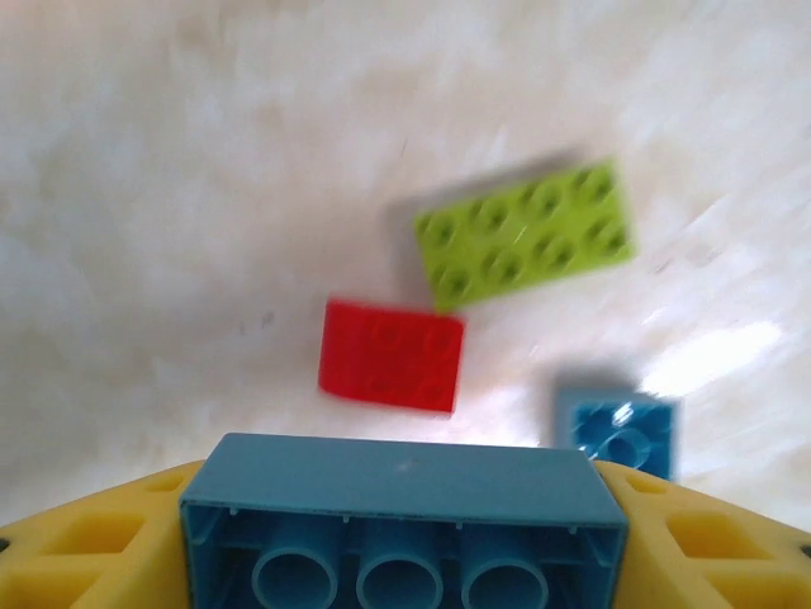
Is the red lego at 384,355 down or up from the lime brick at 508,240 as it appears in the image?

Down.

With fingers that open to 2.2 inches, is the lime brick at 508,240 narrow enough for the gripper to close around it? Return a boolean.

True

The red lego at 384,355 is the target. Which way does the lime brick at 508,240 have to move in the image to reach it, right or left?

Left.

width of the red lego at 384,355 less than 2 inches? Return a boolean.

True

